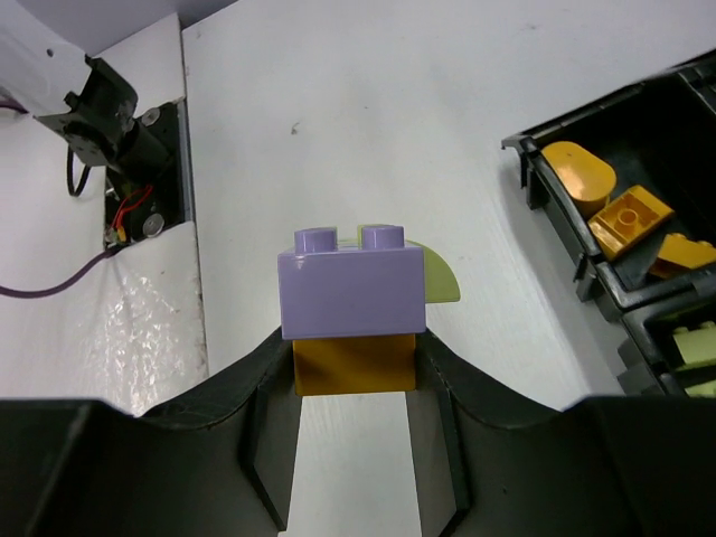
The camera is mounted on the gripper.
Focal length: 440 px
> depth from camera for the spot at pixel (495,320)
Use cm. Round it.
36 cm
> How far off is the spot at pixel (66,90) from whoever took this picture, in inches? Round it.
16 in
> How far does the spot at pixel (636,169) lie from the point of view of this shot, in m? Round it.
0.36 m
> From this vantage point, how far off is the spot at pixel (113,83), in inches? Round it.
17 in
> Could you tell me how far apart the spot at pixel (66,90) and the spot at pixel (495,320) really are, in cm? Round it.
43 cm
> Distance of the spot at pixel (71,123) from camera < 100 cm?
yes
